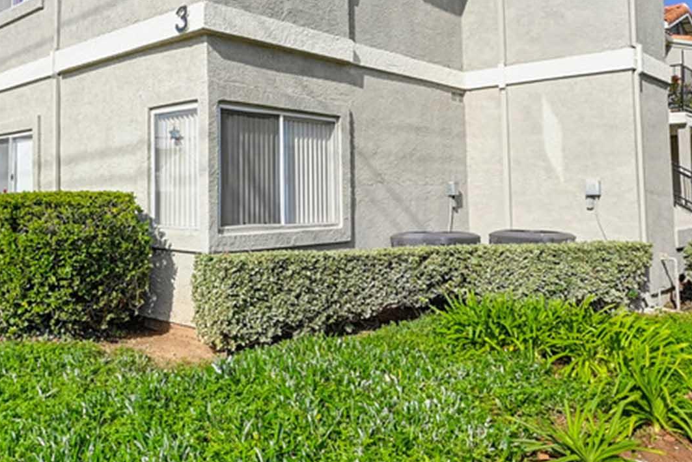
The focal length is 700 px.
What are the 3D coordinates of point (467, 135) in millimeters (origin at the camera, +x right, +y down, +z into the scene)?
(2090, -1776, 12898)

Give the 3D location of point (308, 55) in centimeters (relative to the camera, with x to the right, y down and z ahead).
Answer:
(-52, -235, 906)

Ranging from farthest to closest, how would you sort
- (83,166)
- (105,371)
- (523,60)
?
(523,60) > (83,166) > (105,371)

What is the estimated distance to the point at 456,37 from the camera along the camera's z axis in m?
12.7

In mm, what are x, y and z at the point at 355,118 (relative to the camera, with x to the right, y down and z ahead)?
(101, -1641, 10005)

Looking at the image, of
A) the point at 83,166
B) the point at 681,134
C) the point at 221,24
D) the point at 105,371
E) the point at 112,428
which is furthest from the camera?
the point at 681,134

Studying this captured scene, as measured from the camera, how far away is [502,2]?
12451 mm

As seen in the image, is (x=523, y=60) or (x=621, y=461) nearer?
(x=621, y=461)

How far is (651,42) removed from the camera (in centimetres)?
1259

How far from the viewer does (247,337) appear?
744 cm

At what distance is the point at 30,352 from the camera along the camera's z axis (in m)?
6.32

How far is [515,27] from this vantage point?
12448 millimetres

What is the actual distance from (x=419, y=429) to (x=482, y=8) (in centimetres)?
964

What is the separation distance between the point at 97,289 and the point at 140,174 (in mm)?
1638

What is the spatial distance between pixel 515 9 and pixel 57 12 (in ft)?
25.5

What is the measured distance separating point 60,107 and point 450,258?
6.05m

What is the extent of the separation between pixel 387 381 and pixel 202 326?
2592 mm

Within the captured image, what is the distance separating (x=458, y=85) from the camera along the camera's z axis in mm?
12558

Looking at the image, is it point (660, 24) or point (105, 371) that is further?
point (660, 24)

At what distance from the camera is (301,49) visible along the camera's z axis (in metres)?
8.86

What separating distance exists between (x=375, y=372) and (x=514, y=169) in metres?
7.50

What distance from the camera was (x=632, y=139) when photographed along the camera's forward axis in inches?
460

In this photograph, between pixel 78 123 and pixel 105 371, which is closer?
pixel 105 371
